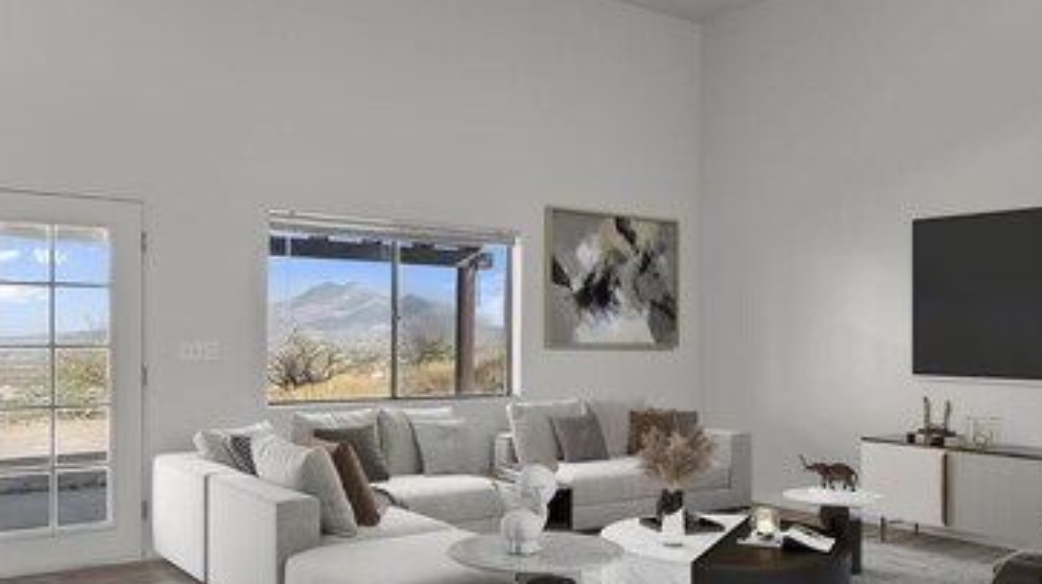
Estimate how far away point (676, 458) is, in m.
4.891
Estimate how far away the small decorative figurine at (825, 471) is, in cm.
546.1
